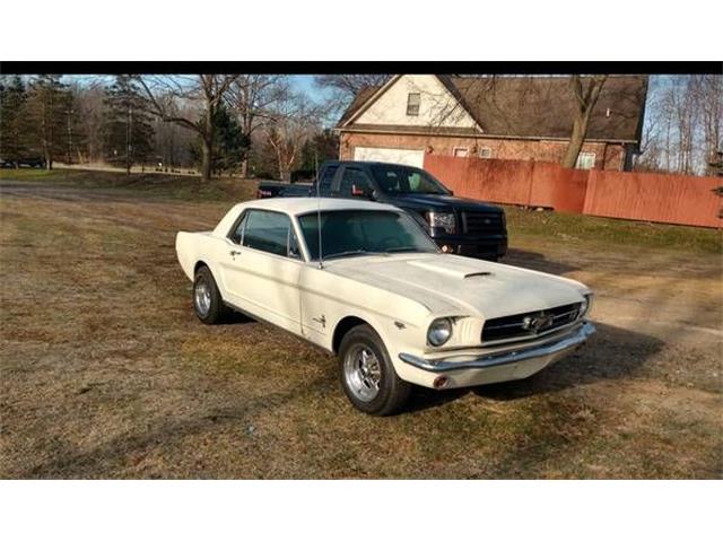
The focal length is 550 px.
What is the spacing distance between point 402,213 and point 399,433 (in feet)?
7.81

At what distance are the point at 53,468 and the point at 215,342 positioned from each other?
2.28 m

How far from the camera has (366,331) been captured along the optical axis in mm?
3805

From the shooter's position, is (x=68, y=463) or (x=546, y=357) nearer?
(x=68, y=463)

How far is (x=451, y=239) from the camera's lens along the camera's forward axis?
26.3 ft

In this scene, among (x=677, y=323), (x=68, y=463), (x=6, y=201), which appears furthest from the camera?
(x=6, y=201)

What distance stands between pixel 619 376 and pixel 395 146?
26.4 metres

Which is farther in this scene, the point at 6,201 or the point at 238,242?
the point at 6,201

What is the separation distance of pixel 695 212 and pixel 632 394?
17229 millimetres

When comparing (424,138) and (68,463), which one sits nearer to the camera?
(68,463)

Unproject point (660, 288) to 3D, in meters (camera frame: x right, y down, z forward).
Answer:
(5.29, 0.31, 9.73)

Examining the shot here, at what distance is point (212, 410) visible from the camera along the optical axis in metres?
3.94

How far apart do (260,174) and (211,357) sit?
23.8 meters

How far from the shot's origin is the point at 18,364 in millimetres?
4637

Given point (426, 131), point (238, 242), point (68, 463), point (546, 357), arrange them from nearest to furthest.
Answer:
point (68, 463) → point (546, 357) → point (238, 242) → point (426, 131)

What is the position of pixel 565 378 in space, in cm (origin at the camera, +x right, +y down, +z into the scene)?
(180, 95, 485)

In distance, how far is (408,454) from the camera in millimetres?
3436

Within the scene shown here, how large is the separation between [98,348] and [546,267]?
877cm

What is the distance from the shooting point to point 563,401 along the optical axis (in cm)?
438

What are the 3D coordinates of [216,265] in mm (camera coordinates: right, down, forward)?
(-1500, -53, 5672)

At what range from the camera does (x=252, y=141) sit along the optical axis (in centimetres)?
2656

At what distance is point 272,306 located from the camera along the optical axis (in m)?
4.80

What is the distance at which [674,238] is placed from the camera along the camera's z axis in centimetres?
1747
